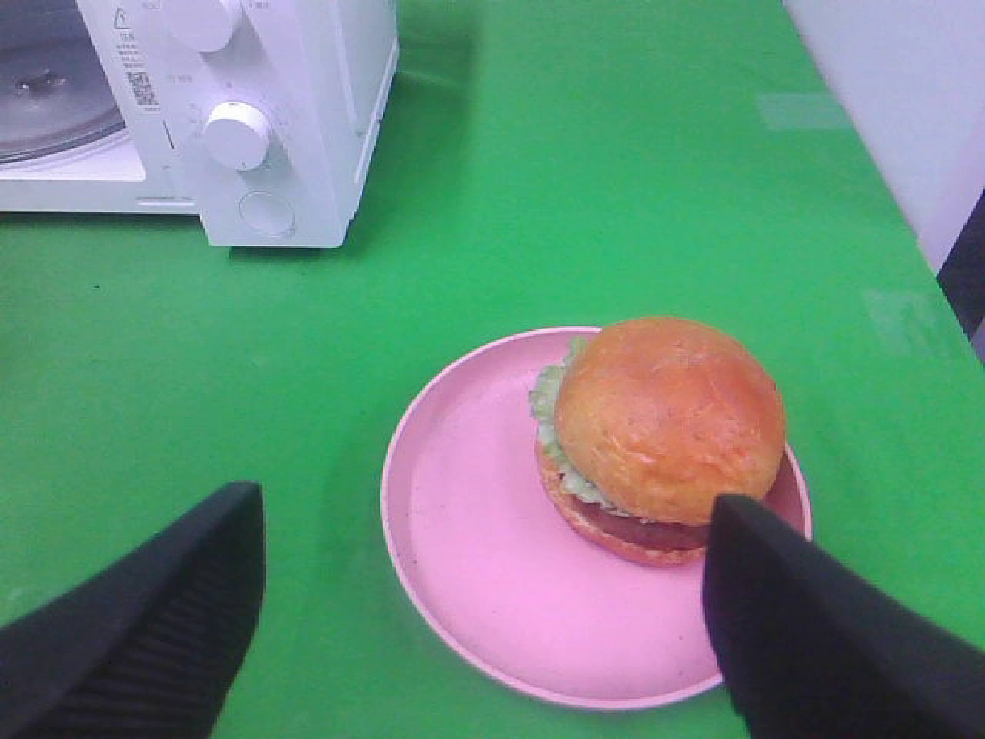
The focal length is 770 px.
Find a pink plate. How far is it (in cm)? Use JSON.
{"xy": [462, 524], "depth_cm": 38.5}
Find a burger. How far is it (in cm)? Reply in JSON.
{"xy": [665, 436], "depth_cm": 31.7}
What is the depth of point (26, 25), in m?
0.661
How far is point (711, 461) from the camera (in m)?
0.315
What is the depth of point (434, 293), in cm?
50.6
